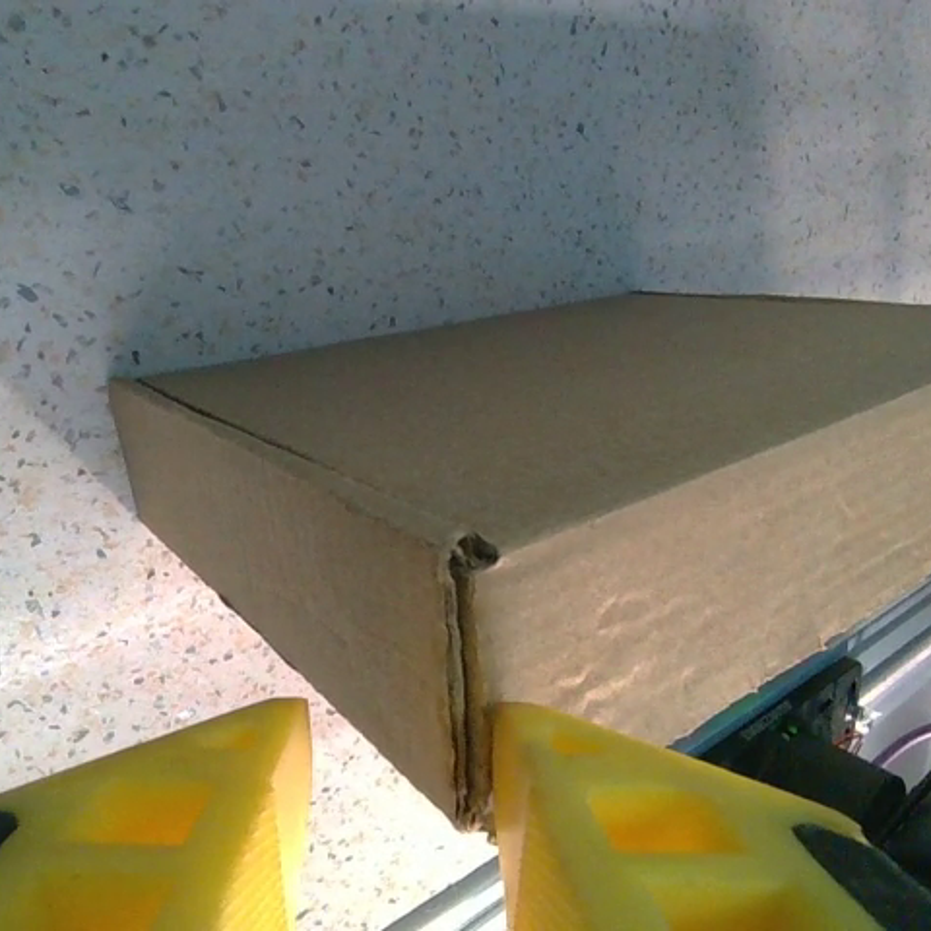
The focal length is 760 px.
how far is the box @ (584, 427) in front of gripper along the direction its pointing About 48 millimetres
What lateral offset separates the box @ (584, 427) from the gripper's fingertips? 30 millimetres to the right
